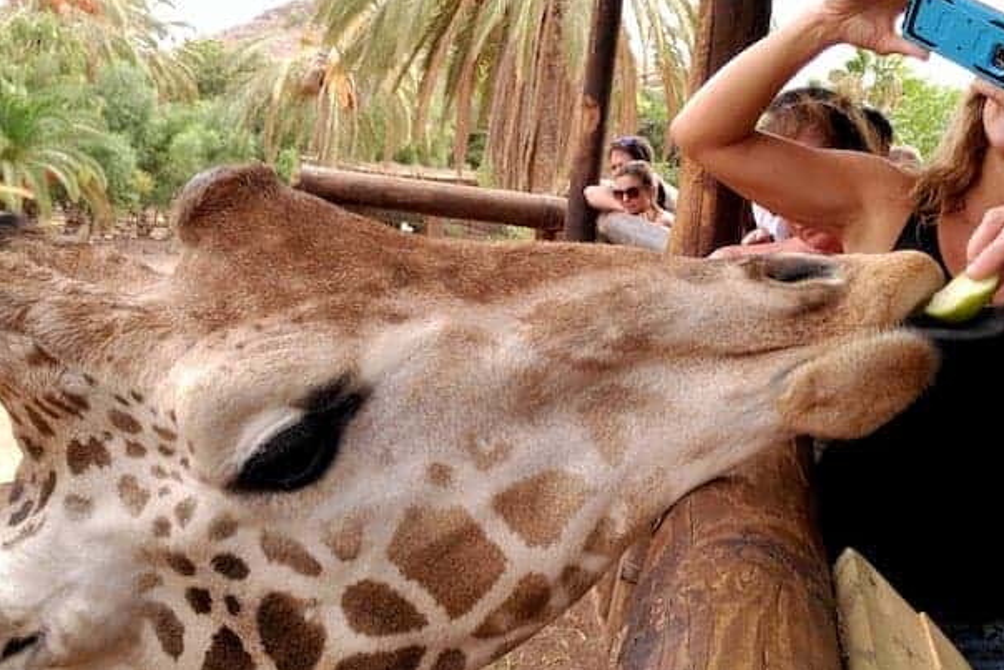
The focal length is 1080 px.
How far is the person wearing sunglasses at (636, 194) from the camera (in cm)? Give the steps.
Edge pixels: (616, 168), (668, 227)
Actual span ≈ 32.9 cm
Span in the image = √((668 − 616)² + (227 − 168)²) = 79 px
Distance from the camera = focal length × actual span ÷ span in the image = 1080 × 32.9 ÷ 79 = 449.8 cm
